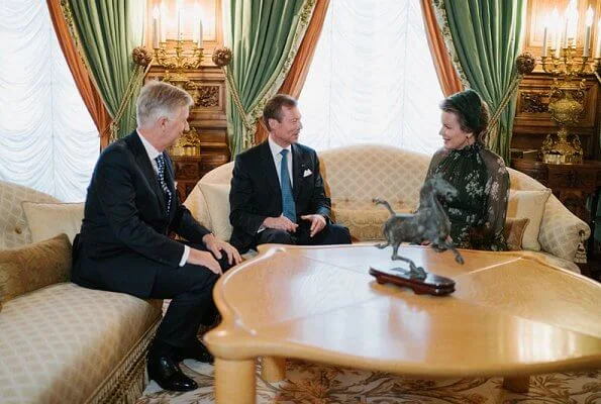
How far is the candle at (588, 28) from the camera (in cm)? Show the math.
Endpoints: (590, 6), (586, 57)
Real size ~ 38.7 cm
Size in the image = sqrt((590 - 586)**2 + (57 - 6)**2) = 51 px
Focal length ~ 590 px
Distance = focal length * real size / size in the image = 590 * 38.7 / 51 = 447.7 cm
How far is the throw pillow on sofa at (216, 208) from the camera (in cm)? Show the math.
Endpoints: (218, 183), (221, 239)
Real size ~ 35.7 cm
Size in the image = sqrt((221 - 218)**2 + (239 - 183)**2) = 56 px
Distance = focal length * real size / size in the image = 590 * 35.7 / 56 = 376.1 cm
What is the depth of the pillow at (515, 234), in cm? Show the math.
Endpoints: (516, 218), (516, 250)
Real size ~ 19.2 cm
Size in the image = 250 - 218 = 32 px
Distance = focal length * real size / size in the image = 590 * 19.2 / 32 = 354.0 cm
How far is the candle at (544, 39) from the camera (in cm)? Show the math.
Endpoints: (546, 26), (544, 56)
Real size ~ 23.4 cm
Size in the image = sqrt((546 - 544)**2 + (56 - 26)**2) = 30 px
Distance = focal length * real size / size in the image = 590 * 23.4 / 30 = 460.2 cm
